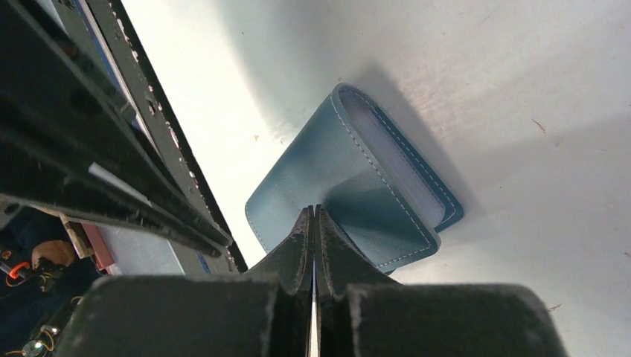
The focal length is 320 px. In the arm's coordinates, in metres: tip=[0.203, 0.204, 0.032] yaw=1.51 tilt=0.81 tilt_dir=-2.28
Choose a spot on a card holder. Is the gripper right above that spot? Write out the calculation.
Card holder: at (350, 175)
Going straight down, the gripper lands at: (347, 194)
Offset right in the picture: about 0.016 m
Offset up in the picture: about 0.024 m
Picture right, in the arm's axes = (cos(yaw), sin(yaw)) = (cos(1.51), sin(1.51)) = (0.061, 0.998)
Picture up, in the arm's axes = (-sin(yaw), cos(yaw)) = (-0.998, 0.061)
Move = offset right * picture right + offset up * picture up = 0.016 * (0.061, 0.998) + 0.024 * (-0.998, 0.061) = (-0.023, 0.017) m
Target = tip + move = (0.203, 0.204) + (-0.023, 0.017) = (0.180, 0.221) m
Length of the move = sqrt((-0.023)^2 + 0.017^2) = 0.029 m
Lined up (within 0.02 m)? 0.029 >= 0.02, so no
